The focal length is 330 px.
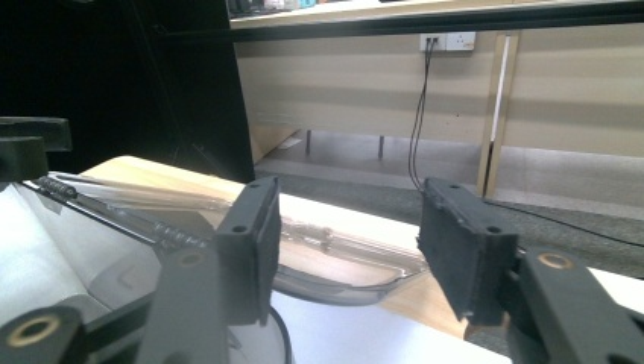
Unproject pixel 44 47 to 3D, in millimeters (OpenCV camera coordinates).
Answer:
(-899, -435, 1065)

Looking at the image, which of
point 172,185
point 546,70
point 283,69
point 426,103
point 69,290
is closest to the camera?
point 69,290

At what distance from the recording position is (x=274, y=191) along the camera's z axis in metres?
0.096

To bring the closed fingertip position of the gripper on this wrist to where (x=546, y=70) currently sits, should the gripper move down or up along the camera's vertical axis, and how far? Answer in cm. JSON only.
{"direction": "up", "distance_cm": 35.0}

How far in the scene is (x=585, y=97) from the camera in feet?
3.283

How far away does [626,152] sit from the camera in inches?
40.56

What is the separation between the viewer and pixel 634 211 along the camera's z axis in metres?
1.187

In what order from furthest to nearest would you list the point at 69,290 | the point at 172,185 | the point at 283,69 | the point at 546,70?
the point at 283,69, the point at 546,70, the point at 172,185, the point at 69,290

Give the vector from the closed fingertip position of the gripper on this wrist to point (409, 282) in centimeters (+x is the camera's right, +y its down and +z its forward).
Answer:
(5.3, 6.4, 11.8)

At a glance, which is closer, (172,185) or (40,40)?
(172,185)

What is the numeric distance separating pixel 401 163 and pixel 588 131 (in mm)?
774

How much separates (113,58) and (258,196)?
144.2 centimetres

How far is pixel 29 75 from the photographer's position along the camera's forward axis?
1.048 metres

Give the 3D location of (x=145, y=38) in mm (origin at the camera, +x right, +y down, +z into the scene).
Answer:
(-644, -522, 1196)

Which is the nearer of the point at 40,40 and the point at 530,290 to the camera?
the point at 530,290

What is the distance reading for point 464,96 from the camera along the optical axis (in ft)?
3.775

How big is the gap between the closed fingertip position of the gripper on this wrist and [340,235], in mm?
177

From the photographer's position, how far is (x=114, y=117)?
127.3 cm

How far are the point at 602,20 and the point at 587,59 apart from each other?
407mm

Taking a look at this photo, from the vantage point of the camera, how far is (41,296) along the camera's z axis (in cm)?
23.0

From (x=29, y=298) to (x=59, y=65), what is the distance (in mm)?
1206

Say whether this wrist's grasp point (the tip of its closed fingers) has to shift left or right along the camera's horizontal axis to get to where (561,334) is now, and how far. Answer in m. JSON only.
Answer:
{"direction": "right", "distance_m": 0.027}

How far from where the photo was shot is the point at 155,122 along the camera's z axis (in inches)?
55.28

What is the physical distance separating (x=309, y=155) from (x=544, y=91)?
3.830ft

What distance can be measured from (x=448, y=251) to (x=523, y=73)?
1195 millimetres

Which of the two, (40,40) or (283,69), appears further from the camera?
(283,69)

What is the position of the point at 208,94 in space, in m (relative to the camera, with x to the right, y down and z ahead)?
(-0.434, -0.334, 1.269)
